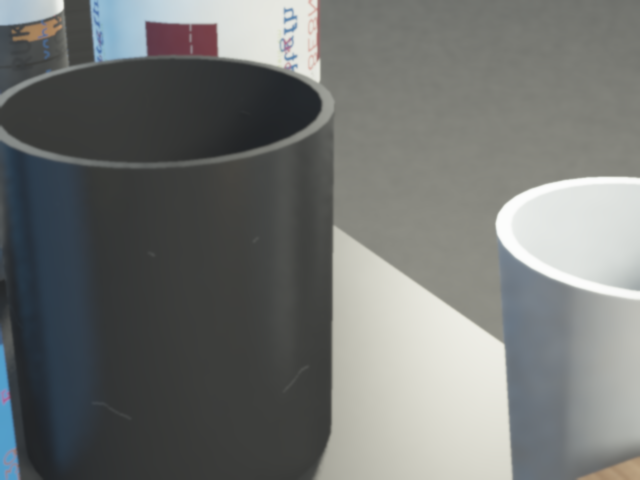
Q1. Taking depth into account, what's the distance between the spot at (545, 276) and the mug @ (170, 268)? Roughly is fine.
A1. around 86 millimetres

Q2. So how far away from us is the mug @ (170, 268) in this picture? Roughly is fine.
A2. around 280 millimetres

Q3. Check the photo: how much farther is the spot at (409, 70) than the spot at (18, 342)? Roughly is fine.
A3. around 2403 millimetres

